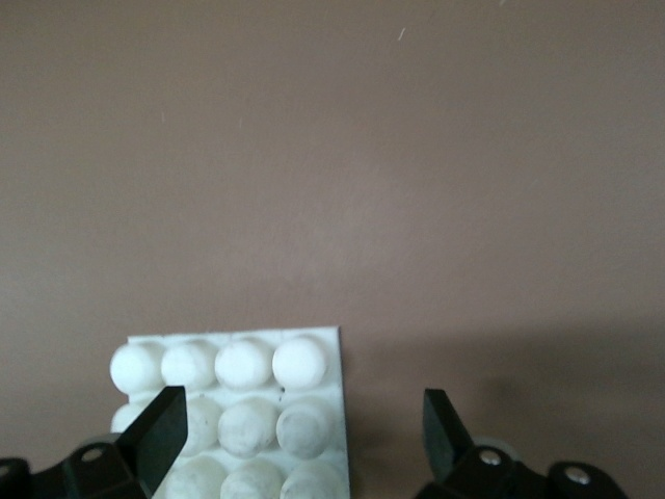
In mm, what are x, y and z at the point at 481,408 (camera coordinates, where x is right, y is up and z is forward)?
(72, -77, 196)

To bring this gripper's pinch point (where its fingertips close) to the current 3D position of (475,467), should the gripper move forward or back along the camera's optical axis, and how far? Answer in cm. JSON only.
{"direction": "back", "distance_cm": 6.3}

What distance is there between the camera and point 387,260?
215 millimetres

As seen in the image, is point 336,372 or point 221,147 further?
point 221,147

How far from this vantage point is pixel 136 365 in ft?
0.729

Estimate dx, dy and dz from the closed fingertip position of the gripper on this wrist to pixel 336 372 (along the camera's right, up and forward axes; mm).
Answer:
(11, -4, 47)

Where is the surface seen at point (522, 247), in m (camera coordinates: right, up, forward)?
(0.093, 0.002, 0.199)

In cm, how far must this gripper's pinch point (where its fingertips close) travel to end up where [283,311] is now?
7.1

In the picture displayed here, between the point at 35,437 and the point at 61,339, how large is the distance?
6.4 cm

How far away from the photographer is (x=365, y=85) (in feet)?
0.751

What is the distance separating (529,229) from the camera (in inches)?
7.86

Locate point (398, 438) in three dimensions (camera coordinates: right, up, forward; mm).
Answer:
(32, -95, 204)

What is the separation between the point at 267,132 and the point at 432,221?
0.112 metres

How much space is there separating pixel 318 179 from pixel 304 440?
0.138 m

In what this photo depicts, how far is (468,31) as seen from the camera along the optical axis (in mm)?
217

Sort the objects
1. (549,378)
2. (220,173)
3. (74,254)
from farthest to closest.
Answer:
(74,254)
(220,173)
(549,378)

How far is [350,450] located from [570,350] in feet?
0.395

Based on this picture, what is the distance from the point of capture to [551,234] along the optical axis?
197 mm

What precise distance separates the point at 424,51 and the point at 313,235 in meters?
0.120

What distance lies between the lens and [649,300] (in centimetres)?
18.4

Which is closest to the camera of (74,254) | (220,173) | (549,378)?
(549,378)

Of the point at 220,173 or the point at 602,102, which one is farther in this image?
the point at 220,173

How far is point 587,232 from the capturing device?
0.193 meters

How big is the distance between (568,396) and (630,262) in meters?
0.069

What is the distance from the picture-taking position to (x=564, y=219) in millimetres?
196

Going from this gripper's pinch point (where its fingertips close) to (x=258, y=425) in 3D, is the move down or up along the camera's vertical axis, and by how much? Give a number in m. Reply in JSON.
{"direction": "down", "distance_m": 0.028}

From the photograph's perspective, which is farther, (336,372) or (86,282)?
(86,282)
